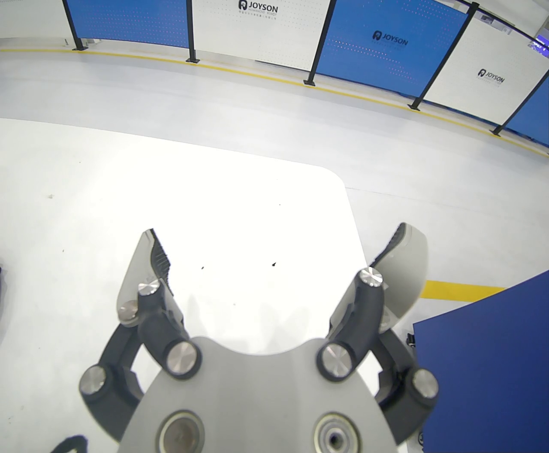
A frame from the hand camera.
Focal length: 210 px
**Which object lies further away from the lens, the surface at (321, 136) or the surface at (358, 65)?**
The surface at (358, 65)

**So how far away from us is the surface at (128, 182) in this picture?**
33 centimetres

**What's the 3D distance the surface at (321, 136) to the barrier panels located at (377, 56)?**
150 centimetres

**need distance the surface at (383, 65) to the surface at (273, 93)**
140 centimetres

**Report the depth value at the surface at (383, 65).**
228 centimetres

